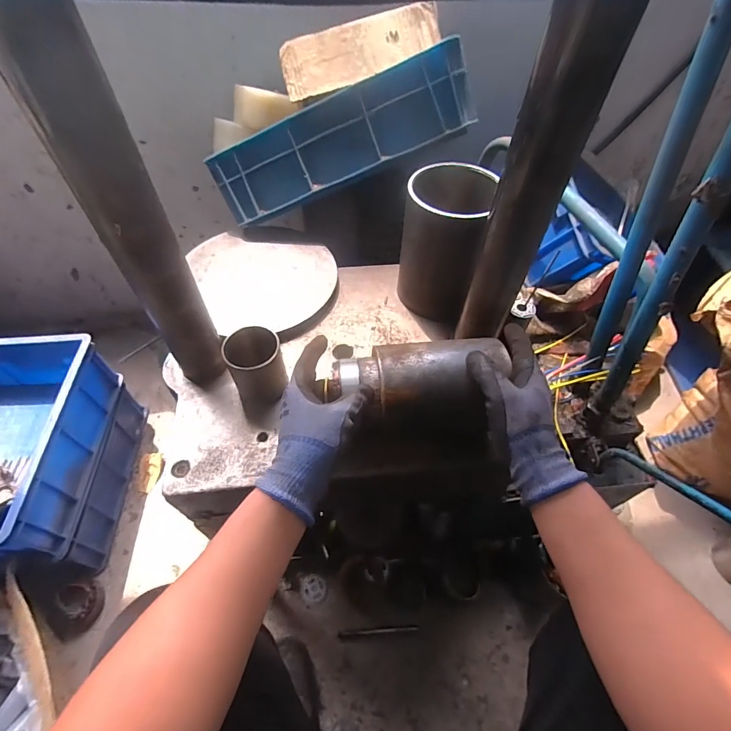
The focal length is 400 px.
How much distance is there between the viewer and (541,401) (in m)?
0.402

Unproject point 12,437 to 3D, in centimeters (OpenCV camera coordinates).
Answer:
(-74.8, 15.3, 84.0)

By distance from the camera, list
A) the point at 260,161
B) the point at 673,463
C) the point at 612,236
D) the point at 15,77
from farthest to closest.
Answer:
the point at 673,463 → the point at 260,161 → the point at 612,236 → the point at 15,77

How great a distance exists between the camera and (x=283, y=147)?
0.634 metres

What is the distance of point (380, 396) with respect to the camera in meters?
0.436

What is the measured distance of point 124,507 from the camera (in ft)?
2.880

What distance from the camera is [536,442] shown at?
38.3 centimetres

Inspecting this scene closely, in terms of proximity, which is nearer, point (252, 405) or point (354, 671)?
point (252, 405)

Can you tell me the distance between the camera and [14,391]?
0.877 m

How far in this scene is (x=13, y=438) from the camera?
840 millimetres

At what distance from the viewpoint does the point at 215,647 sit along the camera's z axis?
30.1 cm

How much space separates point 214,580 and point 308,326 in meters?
0.383

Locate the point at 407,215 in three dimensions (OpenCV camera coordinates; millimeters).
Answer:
(59, -209, 549)

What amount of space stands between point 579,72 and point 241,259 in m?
0.534

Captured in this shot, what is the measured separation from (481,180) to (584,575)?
0.500 meters

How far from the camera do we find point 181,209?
98.6 centimetres

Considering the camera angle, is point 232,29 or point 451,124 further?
point 232,29

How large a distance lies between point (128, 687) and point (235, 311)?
0.465 m

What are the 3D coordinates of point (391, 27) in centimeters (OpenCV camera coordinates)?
(3.9, -51.6, 60.5)

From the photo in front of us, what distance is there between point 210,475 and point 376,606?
49.4cm

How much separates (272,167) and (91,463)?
667 millimetres

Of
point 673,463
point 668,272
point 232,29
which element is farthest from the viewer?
point 673,463

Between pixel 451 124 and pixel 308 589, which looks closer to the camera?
pixel 451 124
